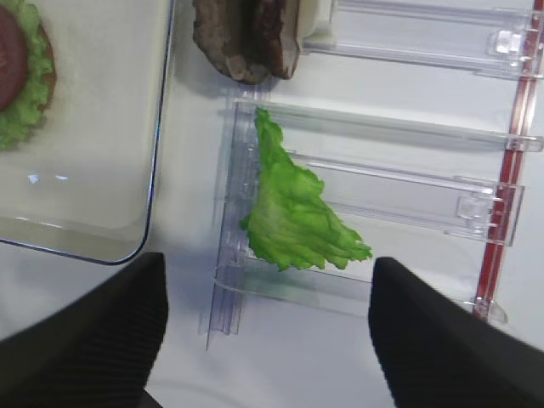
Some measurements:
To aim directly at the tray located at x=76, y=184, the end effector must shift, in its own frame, down.
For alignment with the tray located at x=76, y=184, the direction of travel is left.
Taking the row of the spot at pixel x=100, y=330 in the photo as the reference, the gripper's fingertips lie above it.
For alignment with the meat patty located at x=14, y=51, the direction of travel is left.
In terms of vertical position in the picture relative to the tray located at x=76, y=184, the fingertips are further down.
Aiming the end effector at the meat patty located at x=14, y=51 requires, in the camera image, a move up.
